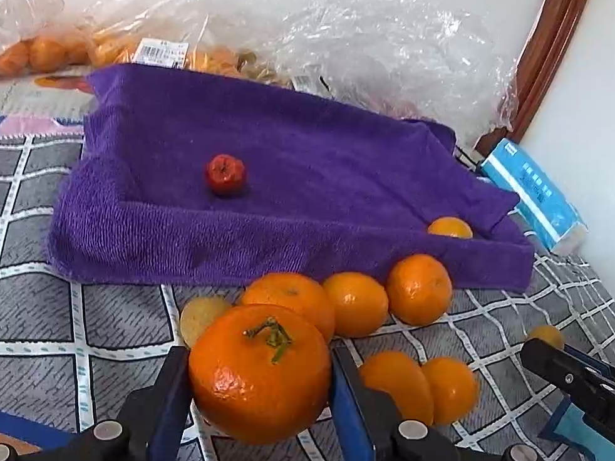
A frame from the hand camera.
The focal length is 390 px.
When the purple towel and the small red fruit at (x=225, y=173) are compared by camera distance, the farther is the purple towel.
A gripper closing on the small red fruit at (x=225, y=173) needs an opening of about 2.3 centimeters.
